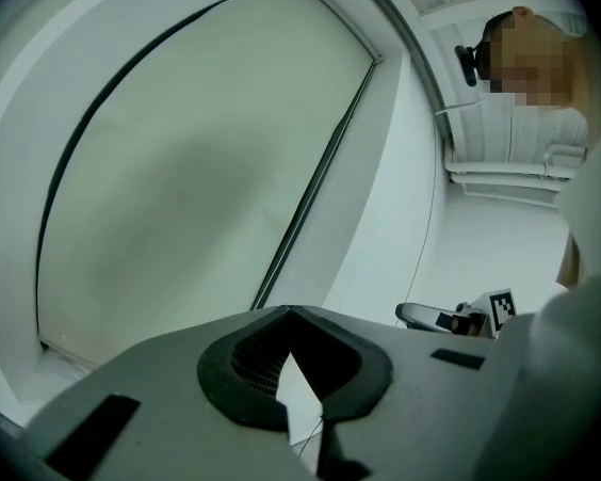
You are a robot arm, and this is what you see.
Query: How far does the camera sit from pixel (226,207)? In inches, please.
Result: 18.0 in
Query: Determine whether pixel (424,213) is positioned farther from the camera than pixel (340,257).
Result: Yes
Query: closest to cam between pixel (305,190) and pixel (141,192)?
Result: Pixel (141,192)
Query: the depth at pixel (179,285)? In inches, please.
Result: 16.5 in
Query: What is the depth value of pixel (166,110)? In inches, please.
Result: 10.9 in
